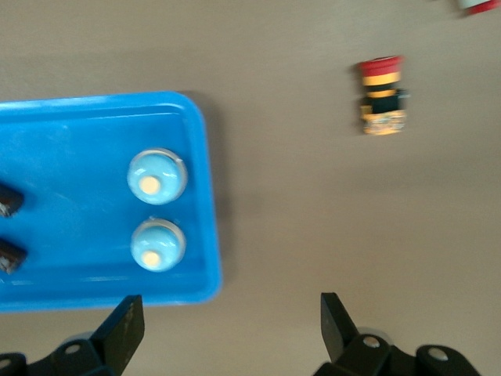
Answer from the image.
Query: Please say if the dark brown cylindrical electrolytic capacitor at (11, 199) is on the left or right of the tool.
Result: In this image, the dark brown cylindrical electrolytic capacitor at (11, 199) sits on the gripper's left.
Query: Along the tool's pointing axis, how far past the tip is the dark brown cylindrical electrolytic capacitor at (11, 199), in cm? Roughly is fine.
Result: Along where the gripper points, the separation between its tips and the dark brown cylindrical electrolytic capacitor at (11, 199) is 20 cm.
